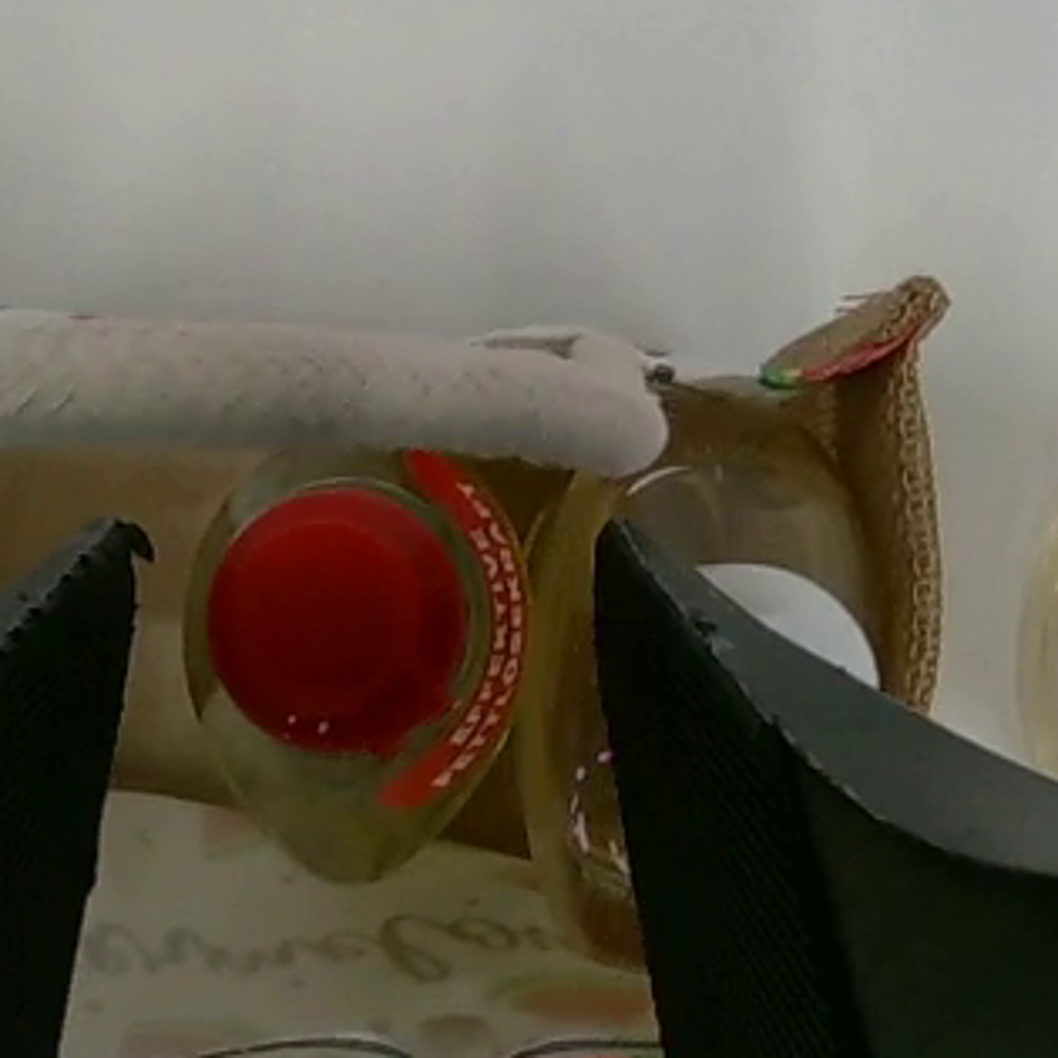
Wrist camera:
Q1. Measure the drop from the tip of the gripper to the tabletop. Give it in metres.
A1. The drop is 0.195 m.

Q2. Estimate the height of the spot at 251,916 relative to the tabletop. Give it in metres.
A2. It's 0.067 m up.

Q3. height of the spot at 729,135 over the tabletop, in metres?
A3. Its height is 0.000 m.

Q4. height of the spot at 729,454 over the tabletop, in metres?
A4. It's 0.148 m up.

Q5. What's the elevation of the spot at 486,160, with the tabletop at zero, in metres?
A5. It's 0.000 m up.

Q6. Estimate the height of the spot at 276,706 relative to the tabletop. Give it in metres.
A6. It's 0.195 m up.

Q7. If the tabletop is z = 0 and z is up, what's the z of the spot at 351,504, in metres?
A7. Its height is 0.199 m.

